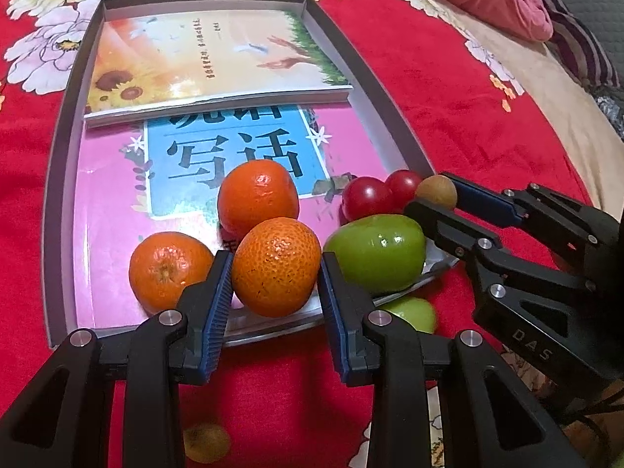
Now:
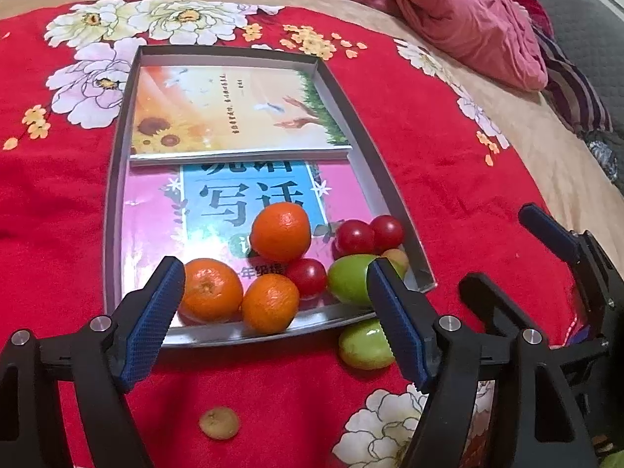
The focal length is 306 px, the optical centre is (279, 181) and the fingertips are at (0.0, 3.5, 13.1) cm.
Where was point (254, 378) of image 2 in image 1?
[245, 384]
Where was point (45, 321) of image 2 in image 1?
[5, 317]
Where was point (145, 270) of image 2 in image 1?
[102, 251]
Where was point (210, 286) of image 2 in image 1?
[171, 270]
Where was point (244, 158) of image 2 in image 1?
[220, 106]
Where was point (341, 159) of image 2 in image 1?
[341, 102]
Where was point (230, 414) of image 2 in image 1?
[216, 432]
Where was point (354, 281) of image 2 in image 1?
[370, 254]
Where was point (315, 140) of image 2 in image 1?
[308, 80]
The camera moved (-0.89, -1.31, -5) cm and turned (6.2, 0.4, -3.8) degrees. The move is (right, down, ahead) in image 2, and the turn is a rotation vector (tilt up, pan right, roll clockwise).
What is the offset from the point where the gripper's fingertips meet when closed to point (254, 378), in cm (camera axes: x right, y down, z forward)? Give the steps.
Match in image 1: (245, 384)
Lens distortion: noticeable, but triangulation still works here
Without the rotation = (245, 384) rotated by (-6.2, -0.4, 3.8) degrees = (224, 433)
Disparity in y = 433 − 378 = 55 px
Pixels from centre = 433 − 181 = 252 px
Depth = (focal length × move down − pixels from centre × move ahead) / disparity = (306 × (-1.31) − 252 × (-5)) / 55 = (-400.86 − (-1260)) / 55 = 859.14 / 55 = 15.6 cm
Right of the camera ≈ -1.5 cm
Down from the camera ≈ 11.9 cm
From the fingertips = (right, down, depth) − fingertips = (-1.5, 11.9, 15.6) − (0.0, 3.5, 13.1) = (-1.5, 8.4, 2.5) cm
Would the fingertips close on that exact spot? no
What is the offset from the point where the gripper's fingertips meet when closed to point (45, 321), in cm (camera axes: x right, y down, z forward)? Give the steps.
Match in image 1: (5, 317)
Lens distortion: too large to triangulate
Depth by eye ≈ 14.4 cm
Right of the camera ≈ -15.7 cm
Down from the camera ≈ 9.4 cm
From the fingertips = (right, down, depth) − fingertips = (-15.7, 9.4, 14.4) − (0.0, 3.5, 13.1) = (-15.7, 5.9, 1.3) cm
Would the fingertips close on that exact spot? no
